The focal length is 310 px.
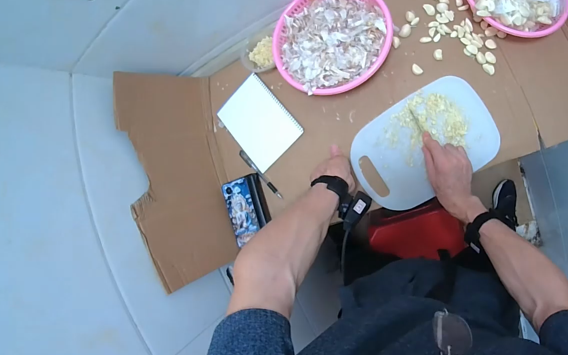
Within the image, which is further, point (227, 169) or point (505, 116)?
point (227, 169)

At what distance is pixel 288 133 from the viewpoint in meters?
0.70

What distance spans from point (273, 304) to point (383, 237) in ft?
2.39

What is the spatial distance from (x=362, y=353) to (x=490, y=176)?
1.33 metres

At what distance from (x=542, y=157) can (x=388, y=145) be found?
801 millimetres

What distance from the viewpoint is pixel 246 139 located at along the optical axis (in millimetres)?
747

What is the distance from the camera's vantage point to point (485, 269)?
0.48 m

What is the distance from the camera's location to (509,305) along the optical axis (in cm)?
38.3

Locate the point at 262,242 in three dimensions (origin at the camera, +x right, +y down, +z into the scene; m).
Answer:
(-0.027, 0.077, 0.362)

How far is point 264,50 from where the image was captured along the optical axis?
682 mm

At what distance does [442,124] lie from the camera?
1.858 feet

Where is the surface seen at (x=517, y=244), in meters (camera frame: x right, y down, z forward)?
(0.341, 0.097, 0.351)

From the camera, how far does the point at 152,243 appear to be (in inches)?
22.09

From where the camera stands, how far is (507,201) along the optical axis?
108.3 centimetres

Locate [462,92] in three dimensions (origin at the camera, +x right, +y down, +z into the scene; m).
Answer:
(0.359, -0.187, 0.546)

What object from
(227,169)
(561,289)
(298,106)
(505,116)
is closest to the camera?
(561,289)

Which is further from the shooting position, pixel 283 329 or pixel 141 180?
pixel 141 180

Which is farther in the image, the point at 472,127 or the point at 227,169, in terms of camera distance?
the point at 227,169

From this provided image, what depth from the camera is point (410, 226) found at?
942mm

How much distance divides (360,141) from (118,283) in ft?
1.84

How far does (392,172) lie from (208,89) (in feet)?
1.69

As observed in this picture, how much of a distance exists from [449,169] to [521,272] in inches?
9.20

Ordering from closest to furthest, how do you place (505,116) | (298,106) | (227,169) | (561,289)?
1. (561,289)
2. (505,116)
3. (298,106)
4. (227,169)
